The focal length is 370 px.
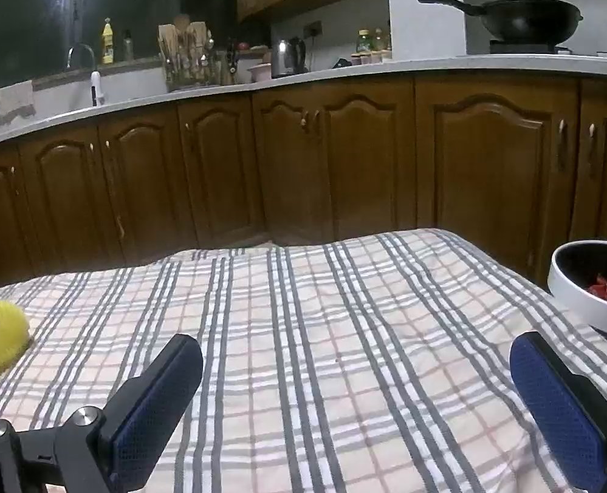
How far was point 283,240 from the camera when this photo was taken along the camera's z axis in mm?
1729

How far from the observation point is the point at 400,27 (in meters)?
1.217

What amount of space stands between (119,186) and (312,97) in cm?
82.5

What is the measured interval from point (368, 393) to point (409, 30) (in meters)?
1.330

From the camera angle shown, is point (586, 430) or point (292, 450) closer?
point (586, 430)

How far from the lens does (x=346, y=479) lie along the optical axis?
204 mm

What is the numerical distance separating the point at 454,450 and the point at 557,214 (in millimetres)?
735

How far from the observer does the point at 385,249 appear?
46.3 cm

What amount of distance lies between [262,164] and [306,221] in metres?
0.357

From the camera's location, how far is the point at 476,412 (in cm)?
22.7

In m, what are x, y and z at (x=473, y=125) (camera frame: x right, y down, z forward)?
(0.410, -0.299, 0.838)

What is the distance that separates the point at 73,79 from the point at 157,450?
78.76 inches

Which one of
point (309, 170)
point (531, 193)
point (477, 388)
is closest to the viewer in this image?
point (477, 388)

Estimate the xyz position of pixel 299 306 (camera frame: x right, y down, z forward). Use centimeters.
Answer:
(-0.4, 5.8, 36.9)

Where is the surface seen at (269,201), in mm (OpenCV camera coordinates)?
(-156, -203, 1722)

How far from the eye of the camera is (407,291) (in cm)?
37.4

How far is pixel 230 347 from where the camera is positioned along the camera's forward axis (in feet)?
1.040

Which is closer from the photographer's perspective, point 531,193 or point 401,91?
point 531,193

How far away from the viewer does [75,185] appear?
1278 mm

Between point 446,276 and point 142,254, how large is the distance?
4.535 feet

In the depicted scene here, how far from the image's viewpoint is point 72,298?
0.425m

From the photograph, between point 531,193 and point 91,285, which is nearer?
point 91,285

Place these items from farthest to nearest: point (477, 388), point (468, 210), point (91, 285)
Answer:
point (468, 210) > point (91, 285) > point (477, 388)
